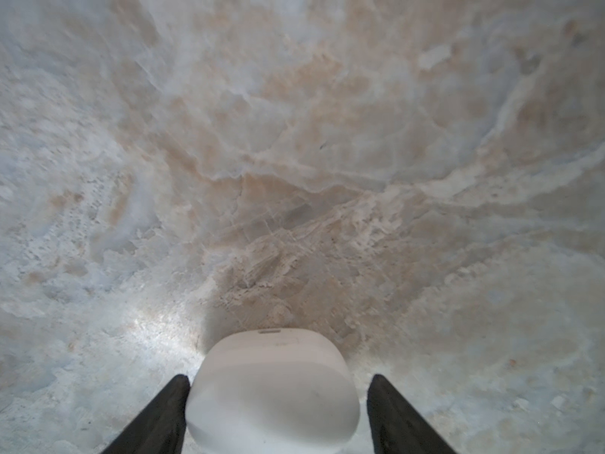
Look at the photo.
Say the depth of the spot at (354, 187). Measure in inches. The camera sees the spot at (354, 187) at a depth of 3.8in.
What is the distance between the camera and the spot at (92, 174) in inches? Measured from the camera, the spot at (92, 174) is 3.4in away.
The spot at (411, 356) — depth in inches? The spot at (411, 356) sits 4.4in from the camera.
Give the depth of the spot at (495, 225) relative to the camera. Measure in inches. The spot at (495, 225) sits 4.1in from the camera.
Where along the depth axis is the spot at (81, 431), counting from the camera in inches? From the viewpoint of this photo, the spot at (81, 431) is 4.0in away.
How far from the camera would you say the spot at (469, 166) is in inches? The spot at (469, 166) lies at roughly 3.9in from the camera.
